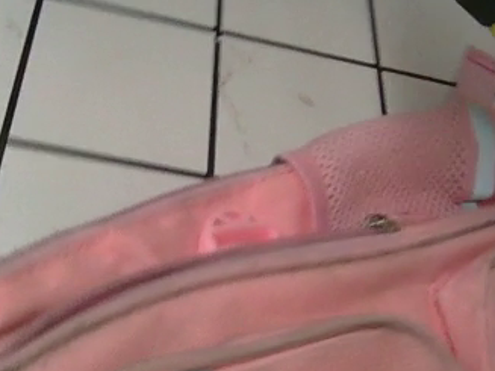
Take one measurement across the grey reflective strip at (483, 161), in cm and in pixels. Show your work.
Real size ≈ 4.0 cm
Endpoints: (482, 107), (485, 198)
Size in the image = √((485 − 482)² + (198 − 107)²) = 91 px
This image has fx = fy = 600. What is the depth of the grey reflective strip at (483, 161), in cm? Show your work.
Depth = focal length × real size ÷ size in the image = 600 × 4.0 ÷ 91 = 26.4 cm
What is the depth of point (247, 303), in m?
0.191
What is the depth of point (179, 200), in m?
0.228
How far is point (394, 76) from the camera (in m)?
0.356
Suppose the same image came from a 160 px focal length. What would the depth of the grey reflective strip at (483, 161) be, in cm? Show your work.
Depth = focal length × real size ÷ size in the image = 160 × 4.0 ÷ 91 = 7.0 cm
